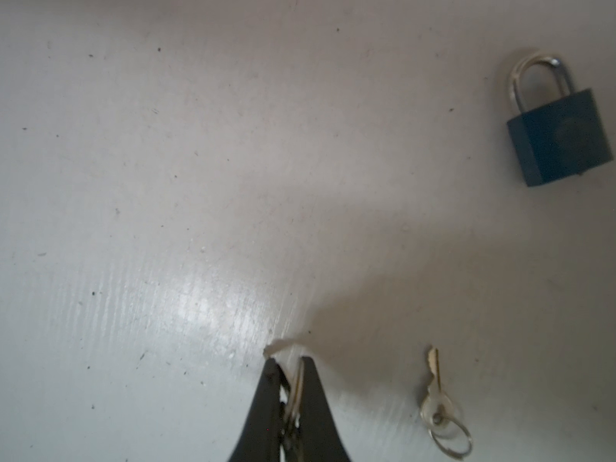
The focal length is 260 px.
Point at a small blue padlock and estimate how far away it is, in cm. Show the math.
Pixel: (557, 133)
Edges: (531, 54), (570, 175)
Size in the image = √((570 − 531)² + (175 − 54)²) = 127 px
Actual size ≈ 4.6 cm
Depth = focal length × actual size ÷ size in the image = 260 × 4.6 ÷ 127 = 9.4 cm
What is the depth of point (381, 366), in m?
0.112
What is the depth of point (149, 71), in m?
0.117
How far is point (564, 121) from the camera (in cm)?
9.0
